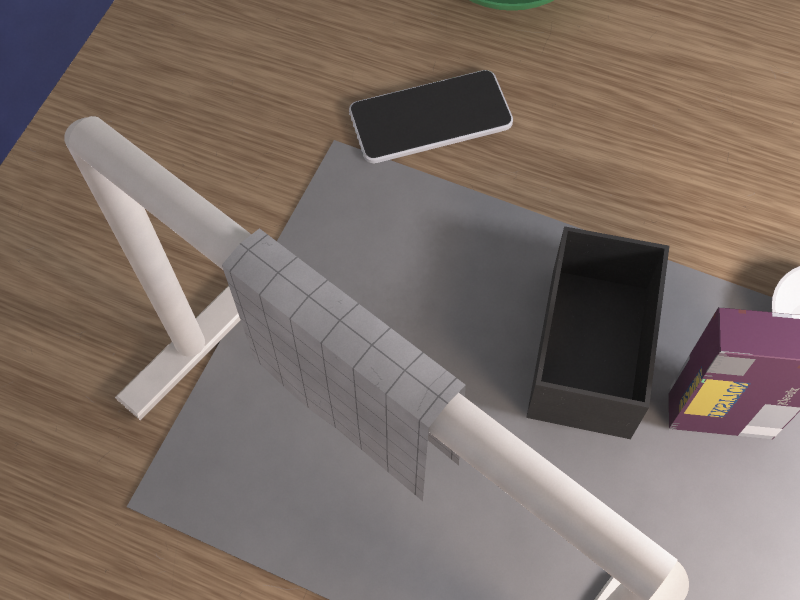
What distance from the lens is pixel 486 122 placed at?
1029 mm

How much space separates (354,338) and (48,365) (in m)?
0.484

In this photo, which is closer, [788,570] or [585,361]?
[788,570]

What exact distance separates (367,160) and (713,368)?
41.6cm

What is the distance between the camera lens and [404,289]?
0.956 m

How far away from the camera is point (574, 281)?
3.125 ft

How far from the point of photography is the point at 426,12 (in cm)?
110.9

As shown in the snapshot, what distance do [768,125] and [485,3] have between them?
317 mm

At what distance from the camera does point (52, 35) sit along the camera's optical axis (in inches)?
61.20

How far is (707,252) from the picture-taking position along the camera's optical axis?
3.184ft

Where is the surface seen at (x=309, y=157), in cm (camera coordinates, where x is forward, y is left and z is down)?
(102.7, 9.2, -14.5)

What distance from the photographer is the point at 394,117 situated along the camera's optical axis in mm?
1034

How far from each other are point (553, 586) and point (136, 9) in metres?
0.752

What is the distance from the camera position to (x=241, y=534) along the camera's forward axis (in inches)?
33.67

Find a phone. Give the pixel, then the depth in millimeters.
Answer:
(430, 116), 1034 millimeters

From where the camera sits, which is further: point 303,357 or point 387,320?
point 387,320

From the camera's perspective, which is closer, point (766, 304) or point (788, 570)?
point (788, 570)

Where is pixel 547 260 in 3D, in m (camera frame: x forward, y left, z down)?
(0.967, -0.141, -0.038)
